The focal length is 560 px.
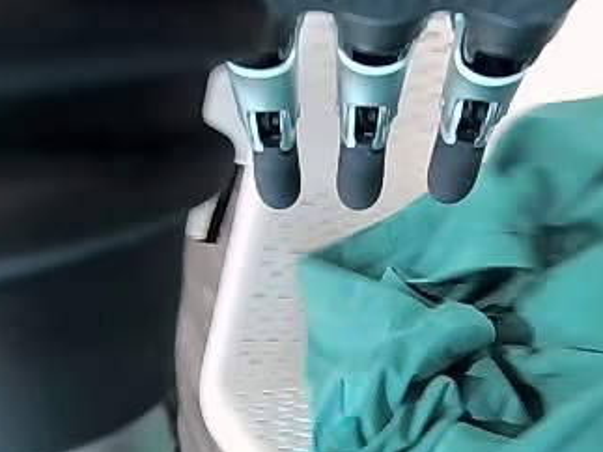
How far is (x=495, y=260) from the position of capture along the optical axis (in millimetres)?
263

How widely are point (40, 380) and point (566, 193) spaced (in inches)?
10.23

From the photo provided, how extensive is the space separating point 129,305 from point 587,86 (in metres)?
0.306

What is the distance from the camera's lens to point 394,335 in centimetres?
25.5

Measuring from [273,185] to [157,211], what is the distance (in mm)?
108

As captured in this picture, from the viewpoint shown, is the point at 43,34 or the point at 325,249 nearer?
the point at 43,34

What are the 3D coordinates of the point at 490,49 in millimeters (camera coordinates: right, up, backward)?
(36, 33, -116)

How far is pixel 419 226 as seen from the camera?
1.020 ft

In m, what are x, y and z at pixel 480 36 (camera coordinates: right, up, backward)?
(0.034, 0.035, -0.114)

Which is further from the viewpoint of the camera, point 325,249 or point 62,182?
point 325,249

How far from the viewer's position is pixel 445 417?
0.729 feet

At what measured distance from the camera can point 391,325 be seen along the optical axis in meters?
0.264

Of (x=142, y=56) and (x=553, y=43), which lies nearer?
(x=142, y=56)

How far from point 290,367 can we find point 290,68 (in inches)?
9.91

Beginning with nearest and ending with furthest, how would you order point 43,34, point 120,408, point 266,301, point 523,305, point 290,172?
point 43,34, point 120,408, point 290,172, point 523,305, point 266,301

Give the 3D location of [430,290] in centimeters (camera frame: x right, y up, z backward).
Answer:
(6.5, -3.2, -28.2)

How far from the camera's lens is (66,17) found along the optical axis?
50mm

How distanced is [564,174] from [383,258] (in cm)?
10.0

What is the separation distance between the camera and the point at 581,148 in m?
0.272

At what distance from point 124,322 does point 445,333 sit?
0.189 meters

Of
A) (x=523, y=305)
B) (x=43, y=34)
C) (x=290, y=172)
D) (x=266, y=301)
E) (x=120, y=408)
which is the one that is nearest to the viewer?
(x=43, y=34)

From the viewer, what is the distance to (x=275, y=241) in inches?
13.67

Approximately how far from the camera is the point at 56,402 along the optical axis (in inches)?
2.53
